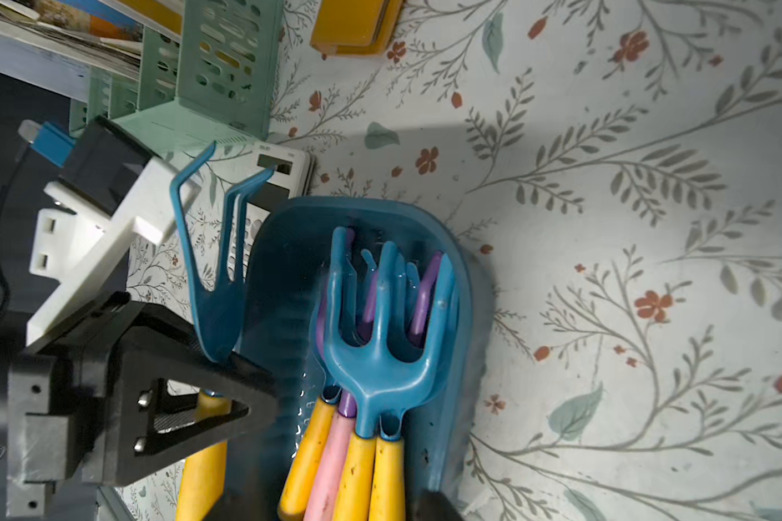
Input: Check: the yellow handle @ (309, 453) lies to the left of the end effector?
Output: yep
Input: Project the fingertip-to-yellow handle @ (309, 453) vector onto the approach axis: how long is it in centimeters?
Output: 13.0
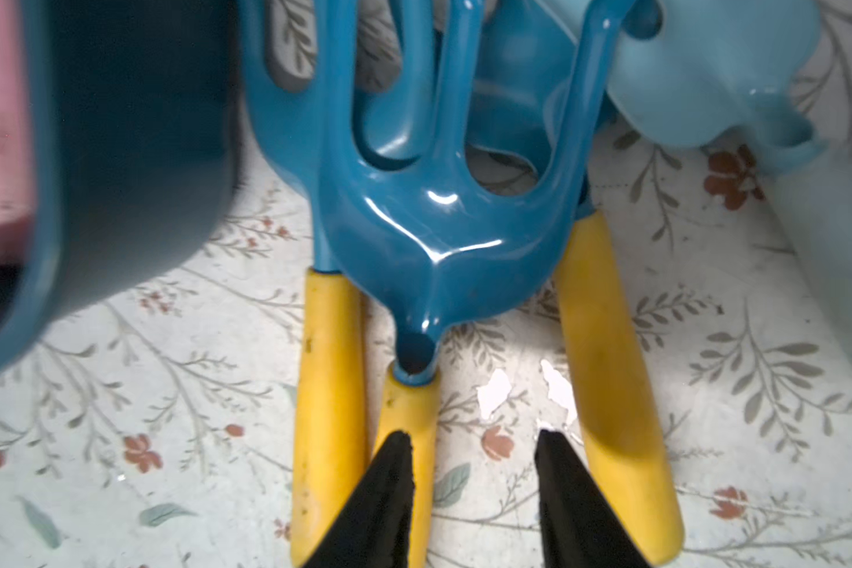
Input: Check: the yellow handle @ (621, 431) lies to the left of the end effector?
Output: nope
Input: Project the fingertip-to-yellow handle @ (621, 431) vector onto the approach axis: how long is it in centimeters?
Output: 1.4
